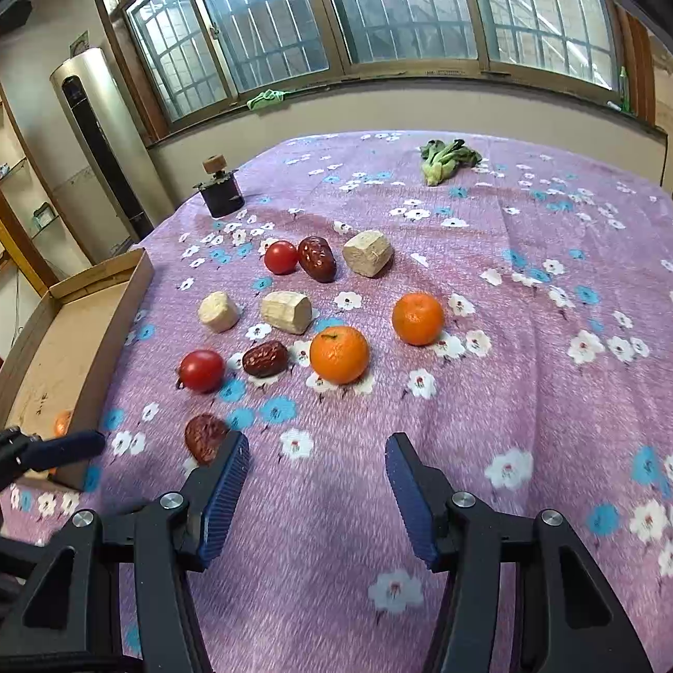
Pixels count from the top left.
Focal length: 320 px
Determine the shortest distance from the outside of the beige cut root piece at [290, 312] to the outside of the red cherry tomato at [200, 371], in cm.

About 4.3 cm

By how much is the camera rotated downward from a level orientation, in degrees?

About 47°

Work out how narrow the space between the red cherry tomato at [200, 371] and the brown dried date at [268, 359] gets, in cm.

About 1.6 cm

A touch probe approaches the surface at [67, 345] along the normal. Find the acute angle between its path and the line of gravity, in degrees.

About 6°

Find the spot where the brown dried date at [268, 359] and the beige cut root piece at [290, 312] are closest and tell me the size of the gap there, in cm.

About 1.8 cm

